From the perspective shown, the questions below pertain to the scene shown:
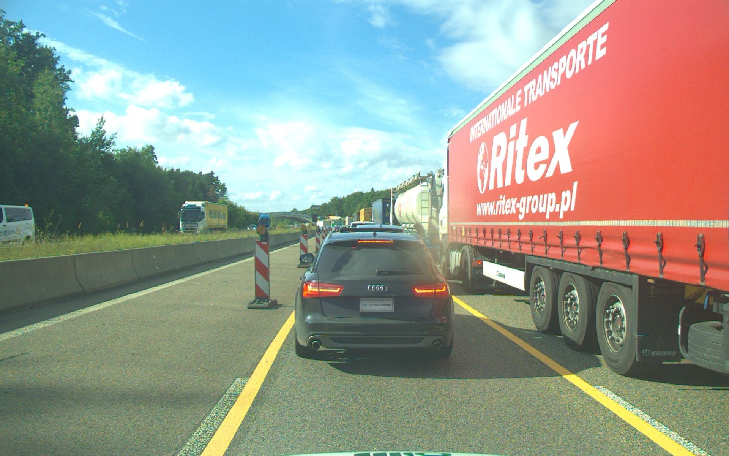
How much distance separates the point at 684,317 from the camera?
5798 millimetres

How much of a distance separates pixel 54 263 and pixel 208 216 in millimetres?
62302

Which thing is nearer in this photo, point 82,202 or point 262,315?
point 262,315

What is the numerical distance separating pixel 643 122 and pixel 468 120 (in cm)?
869

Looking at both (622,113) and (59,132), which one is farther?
(59,132)

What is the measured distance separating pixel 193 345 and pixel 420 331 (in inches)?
124

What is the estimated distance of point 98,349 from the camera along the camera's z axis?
7.57 meters

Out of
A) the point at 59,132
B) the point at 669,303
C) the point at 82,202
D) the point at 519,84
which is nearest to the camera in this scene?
the point at 669,303

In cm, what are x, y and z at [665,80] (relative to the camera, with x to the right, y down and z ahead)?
(265, -123, 551)

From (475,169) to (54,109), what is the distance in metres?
52.1

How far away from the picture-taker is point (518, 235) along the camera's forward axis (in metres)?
10.1

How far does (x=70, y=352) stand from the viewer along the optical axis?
731cm

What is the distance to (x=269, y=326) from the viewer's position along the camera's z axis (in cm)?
940

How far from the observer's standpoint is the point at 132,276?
16334 mm

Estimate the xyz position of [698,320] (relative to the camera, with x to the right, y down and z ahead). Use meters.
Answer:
(3.13, 0.87, 5.85)

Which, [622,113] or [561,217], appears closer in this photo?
[622,113]

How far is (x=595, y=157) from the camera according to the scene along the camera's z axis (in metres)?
7.01

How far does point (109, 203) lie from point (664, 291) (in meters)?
64.7

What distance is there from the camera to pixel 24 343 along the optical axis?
7869 mm

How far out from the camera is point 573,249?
25.8 feet

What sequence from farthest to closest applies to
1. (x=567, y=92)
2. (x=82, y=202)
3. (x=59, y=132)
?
1. (x=82, y=202)
2. (x=59, y=132)
3. (x=567, y=92)

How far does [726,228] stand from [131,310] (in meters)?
9.55

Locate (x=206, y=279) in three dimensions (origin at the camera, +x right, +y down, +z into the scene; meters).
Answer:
(-4.62, 1.49, 17.28)
